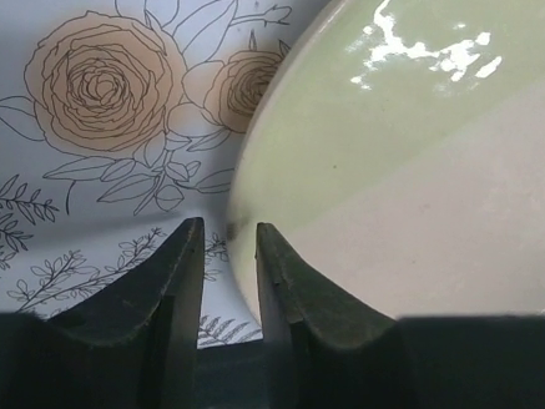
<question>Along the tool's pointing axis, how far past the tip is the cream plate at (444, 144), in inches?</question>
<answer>Approximately 1.1 in</answer>
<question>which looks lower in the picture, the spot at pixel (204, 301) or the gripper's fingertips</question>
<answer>The spot at pixel (204, 301)</answer>
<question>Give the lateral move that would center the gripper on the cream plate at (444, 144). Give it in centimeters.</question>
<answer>Right by 6.9 cm</answer>
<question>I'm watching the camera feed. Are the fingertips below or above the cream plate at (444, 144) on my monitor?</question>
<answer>Below</answer>
